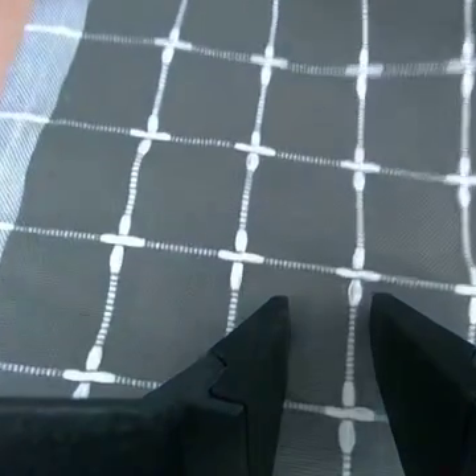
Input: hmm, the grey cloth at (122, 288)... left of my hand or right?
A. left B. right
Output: A.
